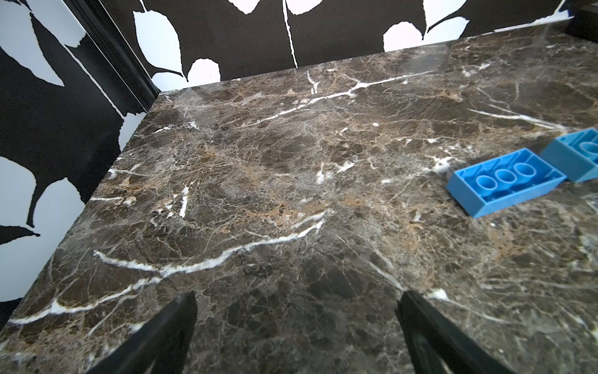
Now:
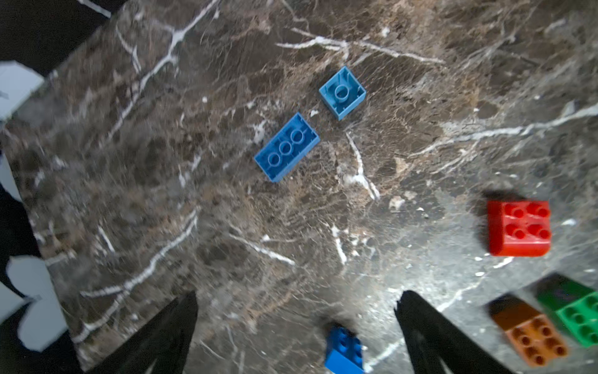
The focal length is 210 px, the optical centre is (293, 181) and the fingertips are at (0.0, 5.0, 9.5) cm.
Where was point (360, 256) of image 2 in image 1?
out of view
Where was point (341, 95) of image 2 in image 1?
[592, 150]
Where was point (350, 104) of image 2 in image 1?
out of view
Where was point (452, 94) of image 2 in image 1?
out of view
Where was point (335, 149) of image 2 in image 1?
[571, 213]
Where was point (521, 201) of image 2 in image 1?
out of view
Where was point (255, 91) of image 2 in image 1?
[440, 133]
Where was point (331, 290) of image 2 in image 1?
out of view
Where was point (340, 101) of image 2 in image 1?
[591, 155]
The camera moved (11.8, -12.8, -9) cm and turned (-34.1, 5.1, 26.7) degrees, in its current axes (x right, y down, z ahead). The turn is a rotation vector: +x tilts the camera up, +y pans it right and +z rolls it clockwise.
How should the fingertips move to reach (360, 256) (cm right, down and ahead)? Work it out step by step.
Match in image 1: out of view, so can't triangulate
Depth ≈ 21.9 cm
Right of the camera ≈ 7.0 cm
Down from the camera ≈ 7.4 cm
From the fingertips = (right, down, depth) - fingertips = (7.0, 7.4, 21.9) - (0.0, 5.0, 9.5) = (7.0, 2.4, 12.4) cm
Would the fingertips close on that exact spot? no
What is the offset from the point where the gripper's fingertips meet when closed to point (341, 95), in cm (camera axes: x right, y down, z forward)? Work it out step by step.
Match in image 1: (592, 150)
Lens distortion: small
With the camera's turn undone = (592, 150) rotated by (34.1, -5.1, -26.7) degrees = (606, -214)
Shift in y = -214 - 95 = -309 px
Pixels from centre = -214 - 181 = -395 px
Depth = (focal length × move down - pixels from centre × move ahead) / shift = (210 × (-12.8) - (-395) × (-9)) / (-309) = (-2688 - 3555) / (-309) = -6243 / (-309) = 20.2 cm
Right of the camera ≈ 4.6 cm
Down from the camera ≈ -7.8 cm
From the fingertips = (right, down, depth) - fingertips = (4.6, -7.8, 20.2) - (0.0, 5.0, 9.5) = (4.6, -12.8, 10.7) cm
Would the fingertips close on that exact spot? no
